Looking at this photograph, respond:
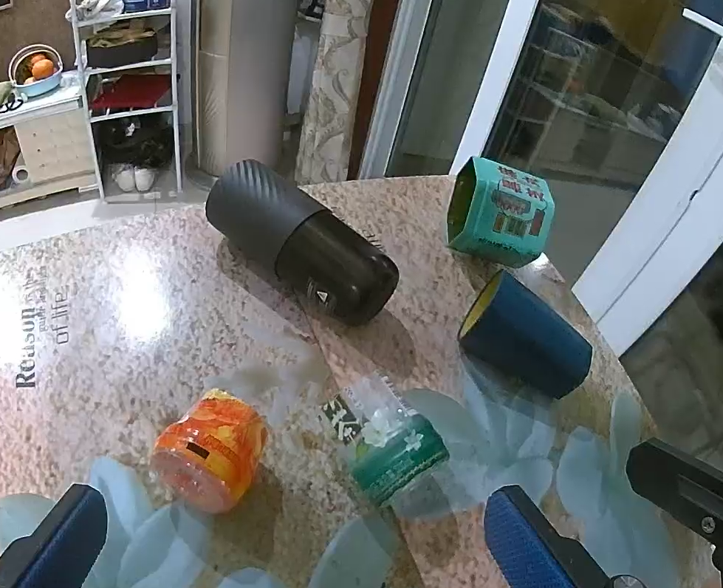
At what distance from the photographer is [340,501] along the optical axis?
0.964 ft

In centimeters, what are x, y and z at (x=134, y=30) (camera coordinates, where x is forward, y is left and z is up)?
(117.2, 68.9, 89.6)

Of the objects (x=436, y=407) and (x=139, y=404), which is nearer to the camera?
(x=139, y=404)

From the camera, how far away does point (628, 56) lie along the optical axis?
1.776 meters

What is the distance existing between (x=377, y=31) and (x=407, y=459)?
1.520 meters

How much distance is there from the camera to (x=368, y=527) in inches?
11.22

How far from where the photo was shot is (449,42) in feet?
4.836

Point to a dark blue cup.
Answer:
[527,334]

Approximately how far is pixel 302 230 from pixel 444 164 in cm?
166.9

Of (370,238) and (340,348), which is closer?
(340,348)

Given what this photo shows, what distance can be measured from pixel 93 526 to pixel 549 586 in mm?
104

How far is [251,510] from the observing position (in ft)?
0.901

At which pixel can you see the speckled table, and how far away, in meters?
(180, 312), 0.367 meters

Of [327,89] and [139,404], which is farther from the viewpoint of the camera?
[327,89]

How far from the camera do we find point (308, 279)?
0.373 m

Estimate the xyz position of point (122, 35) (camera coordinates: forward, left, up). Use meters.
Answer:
(1.150, 0.721, 0.874)

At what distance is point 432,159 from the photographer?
1875mm

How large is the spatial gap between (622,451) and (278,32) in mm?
1529

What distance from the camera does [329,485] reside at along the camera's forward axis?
300 mm
